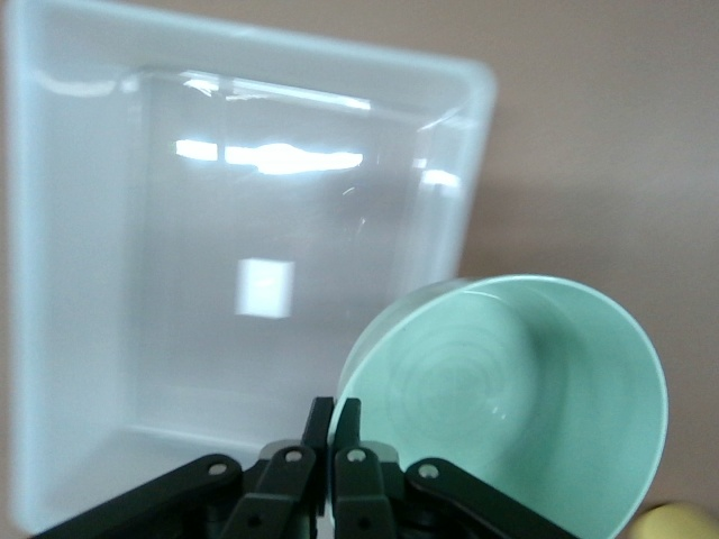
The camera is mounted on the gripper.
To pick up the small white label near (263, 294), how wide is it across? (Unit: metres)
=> approx. 0.044 m
